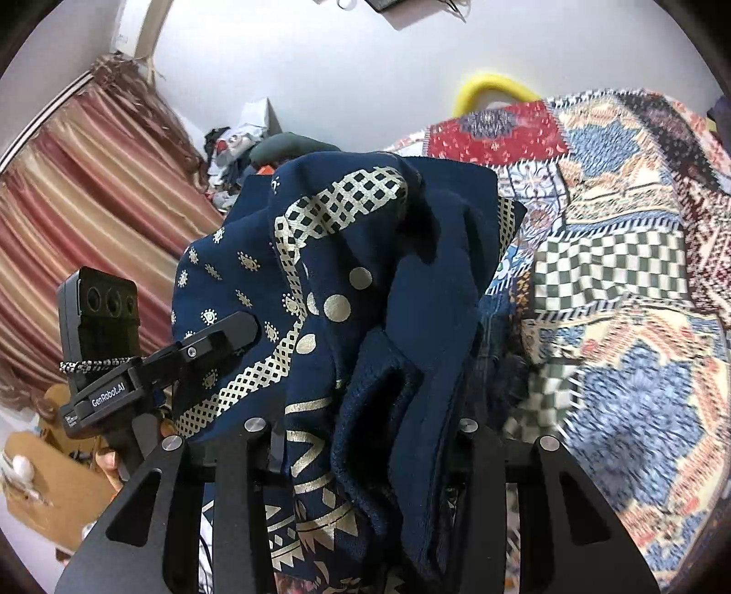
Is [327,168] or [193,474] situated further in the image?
[327,168]

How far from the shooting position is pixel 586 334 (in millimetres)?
168

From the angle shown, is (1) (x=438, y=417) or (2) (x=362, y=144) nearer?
(1) (x=438, y=417)

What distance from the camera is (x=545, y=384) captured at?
0.589ft

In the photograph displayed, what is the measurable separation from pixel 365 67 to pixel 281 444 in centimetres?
128.5

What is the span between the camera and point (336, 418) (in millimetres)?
77

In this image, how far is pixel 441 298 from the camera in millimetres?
82

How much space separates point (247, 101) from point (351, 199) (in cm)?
163.8

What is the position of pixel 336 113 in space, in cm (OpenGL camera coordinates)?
(-9.0, 90.3, -111.7)

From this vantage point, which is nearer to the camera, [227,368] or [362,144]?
[227,368]

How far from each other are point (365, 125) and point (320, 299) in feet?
4.41

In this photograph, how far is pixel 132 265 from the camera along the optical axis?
1140 millimetres

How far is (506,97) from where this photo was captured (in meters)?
0.73

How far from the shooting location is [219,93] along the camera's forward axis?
45.23 inches

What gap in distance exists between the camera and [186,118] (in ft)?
4.46

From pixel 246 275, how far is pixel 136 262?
1.53 meters

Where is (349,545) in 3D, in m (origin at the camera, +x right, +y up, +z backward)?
(-0.002, -0.079, -0.066)

